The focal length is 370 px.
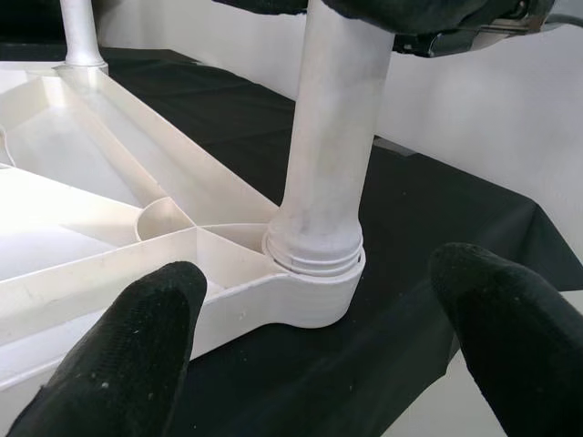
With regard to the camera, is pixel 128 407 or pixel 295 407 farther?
pixel 295 407

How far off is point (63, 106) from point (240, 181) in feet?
0.91

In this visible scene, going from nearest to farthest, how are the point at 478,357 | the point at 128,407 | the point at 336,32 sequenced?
the point at 128,407 → the point at 478,357 → the point at 336,32

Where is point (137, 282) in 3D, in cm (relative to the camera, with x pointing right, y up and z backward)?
(-3.4, -1.4, -8.3)

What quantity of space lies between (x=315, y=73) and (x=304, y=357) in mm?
149

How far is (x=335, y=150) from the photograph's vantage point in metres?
0.18

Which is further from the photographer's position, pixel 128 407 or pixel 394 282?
pixel 394 282

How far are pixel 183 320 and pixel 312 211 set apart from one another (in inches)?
5.10

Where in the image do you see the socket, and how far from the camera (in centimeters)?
(319, 302), 21.4 centimeters

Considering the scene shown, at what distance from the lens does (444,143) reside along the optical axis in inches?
19.79

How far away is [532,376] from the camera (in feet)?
0.21

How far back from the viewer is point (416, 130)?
0.53 metres

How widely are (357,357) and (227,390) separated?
0.265 ft

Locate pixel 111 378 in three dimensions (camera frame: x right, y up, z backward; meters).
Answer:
(-0.028, -0.025, -0.058)

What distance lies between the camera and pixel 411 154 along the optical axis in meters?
0.53

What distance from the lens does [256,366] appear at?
0.645 ft

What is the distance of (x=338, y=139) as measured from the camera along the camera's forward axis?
0.598 ft

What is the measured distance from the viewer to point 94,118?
0.38 meters
